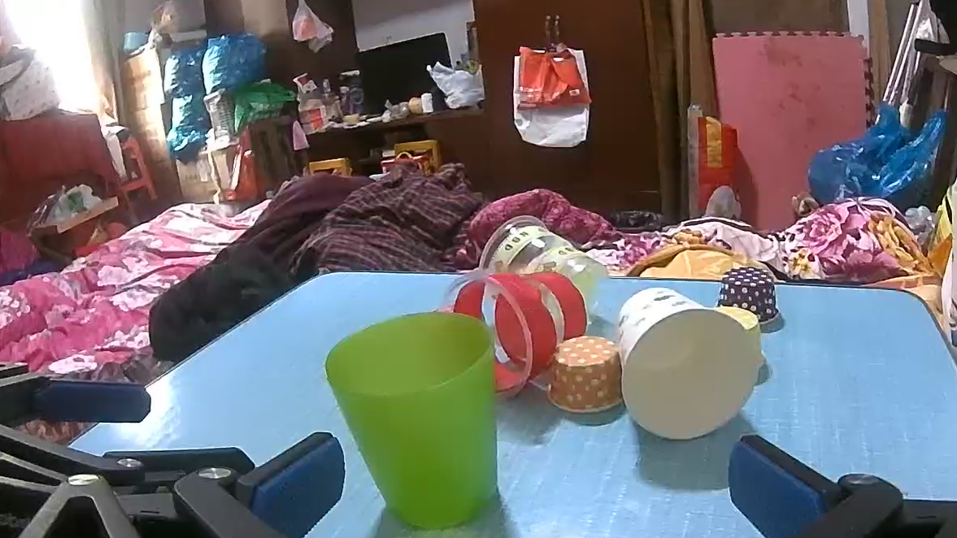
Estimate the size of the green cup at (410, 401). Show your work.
Real size ≈ 9.9 cm
Edge pixels: (408, 315), (413, 525)
Apparent size = √((413 - 408)² + (525 - 315)²) = 210 px
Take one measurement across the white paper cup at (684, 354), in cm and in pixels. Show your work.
Real size ≈ 7.0 cm
Edge pixels: (652, 432), (705, 307)
Apparent size = √((705 - 652)² + (432 - 307)²) = 136 px
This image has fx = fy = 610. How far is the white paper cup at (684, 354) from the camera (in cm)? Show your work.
Depth = focal length × real size / apparent size = 610 × 7.0 / 136 = 31.4 cm
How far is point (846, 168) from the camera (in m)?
1.381
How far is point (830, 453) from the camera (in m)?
0.281
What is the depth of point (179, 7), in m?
2.992
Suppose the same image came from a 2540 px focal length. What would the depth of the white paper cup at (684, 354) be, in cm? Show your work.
Depth = focal length × real size / apparent size = 2540 × 7.0 / 136 = 130.7 cm
